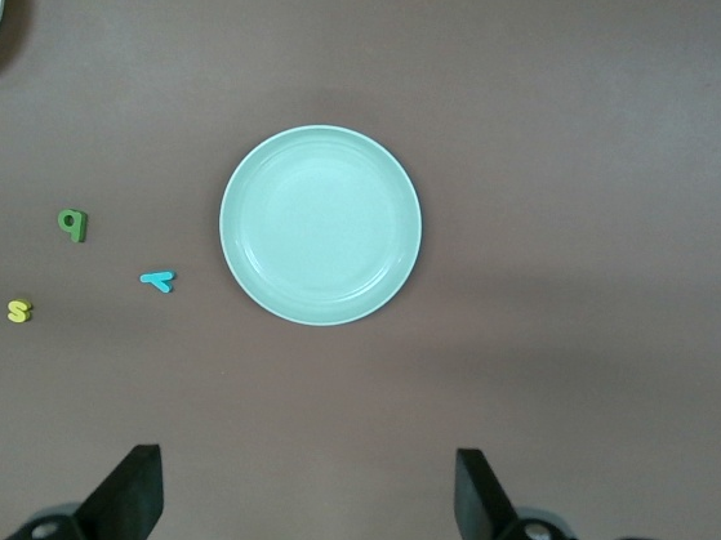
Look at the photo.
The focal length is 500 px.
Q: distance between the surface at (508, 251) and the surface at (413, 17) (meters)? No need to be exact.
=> 0.25 m
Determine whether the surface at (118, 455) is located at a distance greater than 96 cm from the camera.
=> no
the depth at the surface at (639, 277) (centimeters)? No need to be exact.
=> 53 cm
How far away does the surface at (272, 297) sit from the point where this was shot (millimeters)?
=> 517 mm
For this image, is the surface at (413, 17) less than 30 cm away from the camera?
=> no
